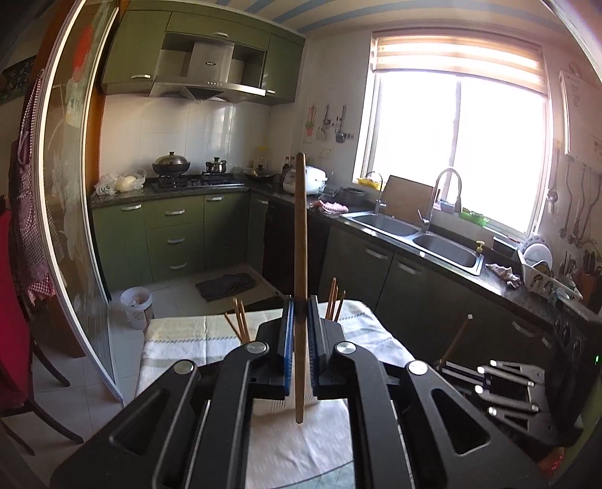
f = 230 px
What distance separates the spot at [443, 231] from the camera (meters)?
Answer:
1.282
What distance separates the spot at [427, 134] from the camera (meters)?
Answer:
1.328
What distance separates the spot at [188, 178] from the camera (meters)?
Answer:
1.785
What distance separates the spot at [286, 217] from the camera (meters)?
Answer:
1.558
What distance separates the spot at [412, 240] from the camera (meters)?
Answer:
1.108
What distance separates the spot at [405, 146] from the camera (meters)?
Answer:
1.490
